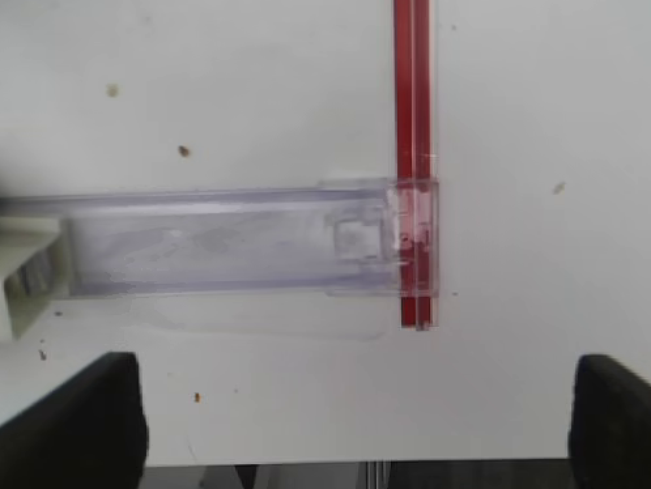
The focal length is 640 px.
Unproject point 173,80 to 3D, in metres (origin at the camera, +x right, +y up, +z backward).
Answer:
(-0.044, 0.048, -0.188)

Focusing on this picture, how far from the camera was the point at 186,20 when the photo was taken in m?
0.181

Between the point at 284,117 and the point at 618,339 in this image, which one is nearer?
the point at 284,117

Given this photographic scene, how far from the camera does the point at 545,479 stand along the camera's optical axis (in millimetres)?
1138

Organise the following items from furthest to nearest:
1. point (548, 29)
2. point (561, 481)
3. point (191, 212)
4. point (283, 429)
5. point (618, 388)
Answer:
point (561, 481) → point (283, 429) → point (191, 212) → point (548, 29) → point (618, 388)

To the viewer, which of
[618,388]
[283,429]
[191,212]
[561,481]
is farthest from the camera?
[561,481]

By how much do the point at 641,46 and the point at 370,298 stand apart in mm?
111

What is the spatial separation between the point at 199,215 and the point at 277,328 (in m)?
0.047

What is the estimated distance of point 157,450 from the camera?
0.242 metres

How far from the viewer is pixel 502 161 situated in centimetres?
19.1

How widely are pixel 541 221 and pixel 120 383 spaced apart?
0.138m

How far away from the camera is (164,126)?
0.194 meters

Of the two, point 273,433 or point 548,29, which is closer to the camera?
point 548,29

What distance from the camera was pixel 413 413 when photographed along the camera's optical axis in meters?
0.229

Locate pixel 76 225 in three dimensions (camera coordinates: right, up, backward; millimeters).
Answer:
(-78, 6, -207)

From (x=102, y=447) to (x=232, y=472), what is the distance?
45.3 cm

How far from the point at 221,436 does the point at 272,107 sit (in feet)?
0.401

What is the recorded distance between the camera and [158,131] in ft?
0.637

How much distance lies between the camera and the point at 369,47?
18.1 centimetres

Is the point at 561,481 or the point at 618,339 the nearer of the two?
the point at 618,339

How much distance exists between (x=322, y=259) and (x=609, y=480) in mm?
119

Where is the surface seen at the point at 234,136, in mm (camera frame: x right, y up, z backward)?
(-27, 33, -193)

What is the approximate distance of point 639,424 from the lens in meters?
0.092
